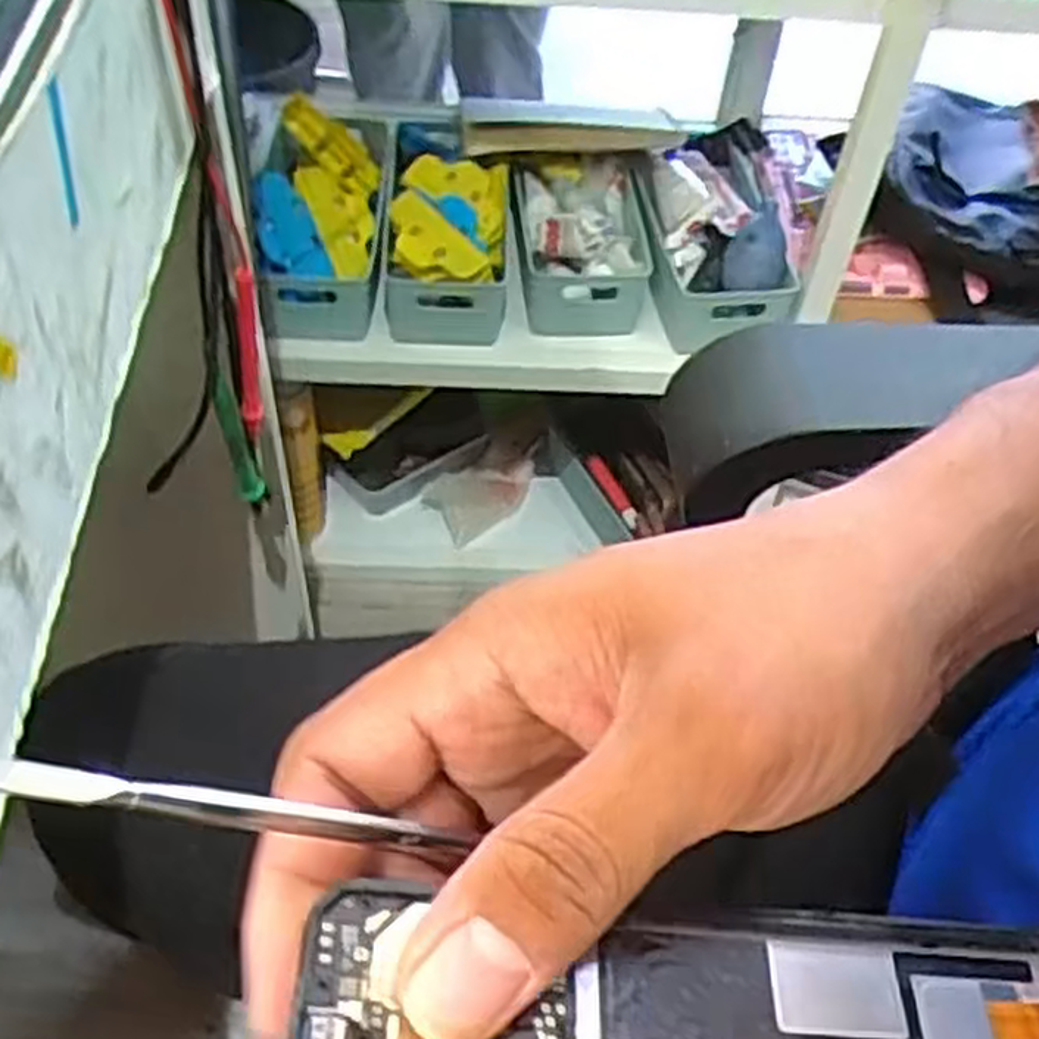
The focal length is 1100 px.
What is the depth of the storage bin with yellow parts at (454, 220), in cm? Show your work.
Opposite edges: (450, 123), (447, 345)
Physical size: about 18.9 cm
Apparent size = sqrt((450 - 447)^2 + (345 - 123)^2) = 222 px
Distance from the camera = focal length * physical size / apparent size = 1100 * 18.9 / 222 = 93.6 cm
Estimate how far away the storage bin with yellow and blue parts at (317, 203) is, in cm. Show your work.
Opposite edges: (306, 98), (299, 338)
Physical size: about 19.7 cm
Apparent size = sqrt((306 - 299)^2 + (338 - 98)^2) = 240 px
Distance from the camera = focal length * physical size / apparent size = 1100 * 19.7 / 240 = 90.3 cm
